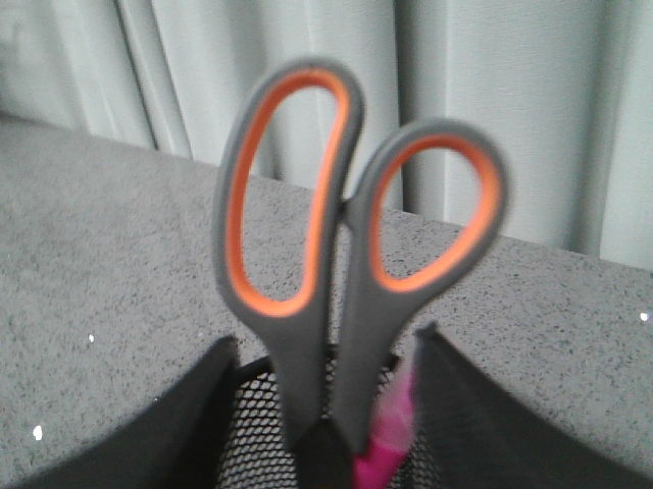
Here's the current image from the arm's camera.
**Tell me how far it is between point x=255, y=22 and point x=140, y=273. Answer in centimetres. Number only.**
25.5

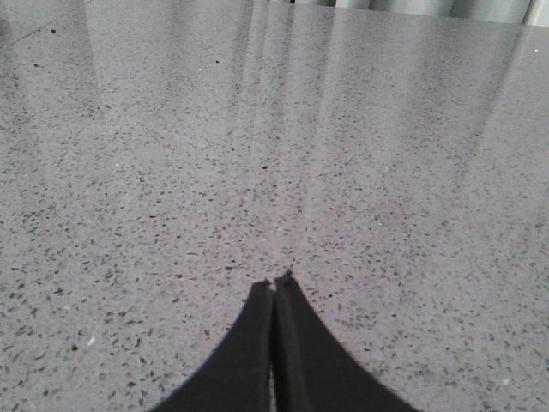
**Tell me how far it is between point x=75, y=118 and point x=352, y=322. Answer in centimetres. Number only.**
22.1

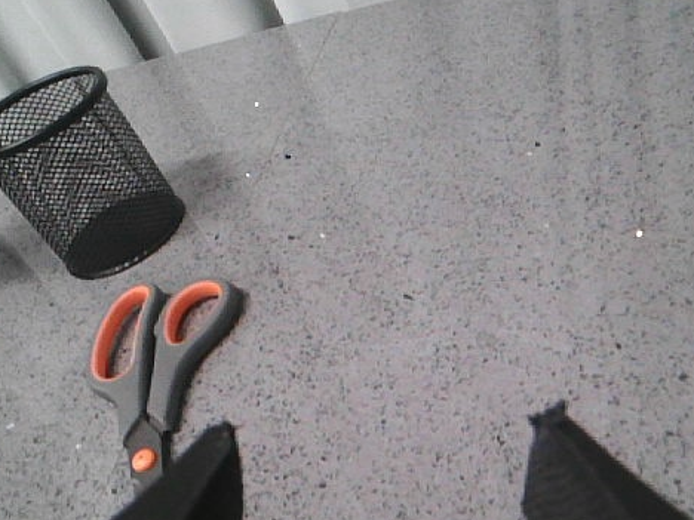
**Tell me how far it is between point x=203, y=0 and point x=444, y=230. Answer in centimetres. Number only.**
42.2

